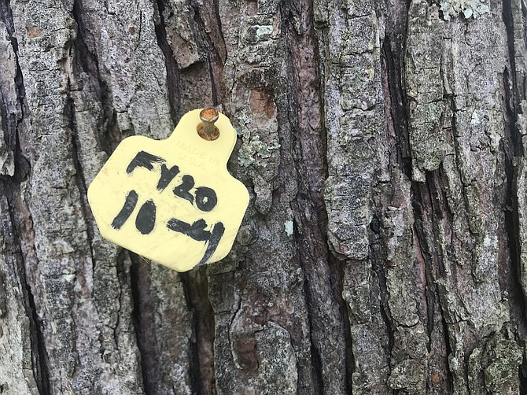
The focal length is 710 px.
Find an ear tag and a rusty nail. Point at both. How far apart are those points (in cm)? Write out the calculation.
Ear tag: pixel (173, 193), depth ≈ 27.6 cm
Rusty nail: pixel (208, 124), depth ≈ 28.1 cm
Gap across the image ≈ 3.1 cm
Depth gap = 28.1 − 27.6 = 0.5 cm
Total distance = √(gap across the image² + depth gap²) = √(3.1² + 0.5²) = 3.1 cm
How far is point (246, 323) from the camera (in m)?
0.301
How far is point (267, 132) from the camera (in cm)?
29.6
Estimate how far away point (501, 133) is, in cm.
31.5
